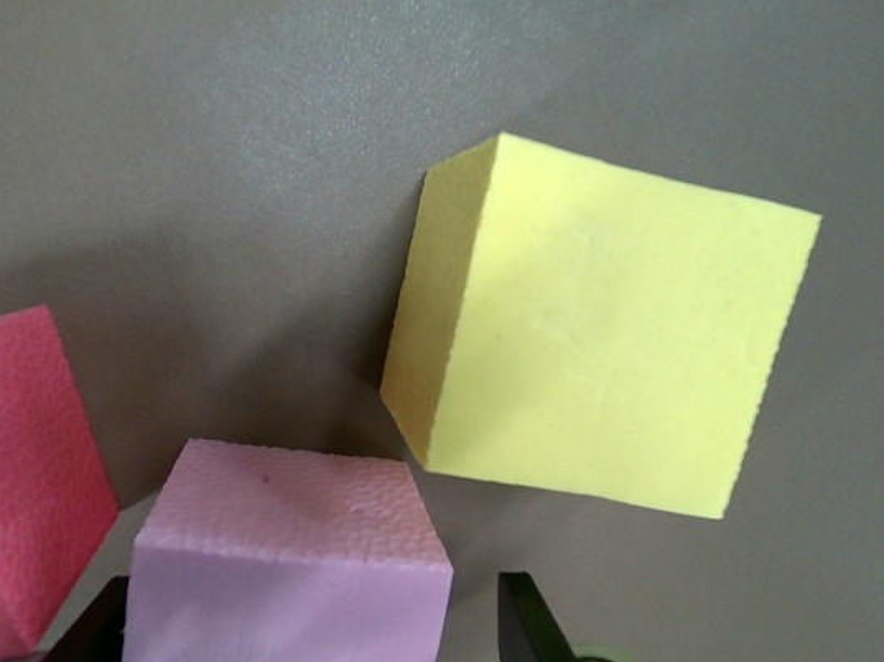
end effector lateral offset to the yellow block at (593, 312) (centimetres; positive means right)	+5.1
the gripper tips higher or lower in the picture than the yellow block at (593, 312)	lower
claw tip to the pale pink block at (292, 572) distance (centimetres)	5.0
